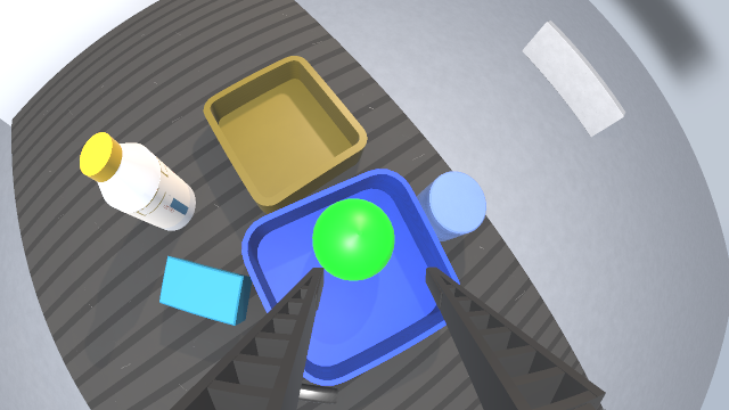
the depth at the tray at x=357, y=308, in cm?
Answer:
25.7 centimetres
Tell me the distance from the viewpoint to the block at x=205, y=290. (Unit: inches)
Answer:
8.1 inches
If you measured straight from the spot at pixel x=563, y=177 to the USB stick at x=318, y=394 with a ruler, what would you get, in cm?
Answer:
176.8 centimetres
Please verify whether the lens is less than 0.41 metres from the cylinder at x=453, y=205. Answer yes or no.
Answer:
yes
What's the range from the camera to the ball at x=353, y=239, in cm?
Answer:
20.6 centimetres
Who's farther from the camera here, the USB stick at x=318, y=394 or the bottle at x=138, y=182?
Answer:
the USB stick
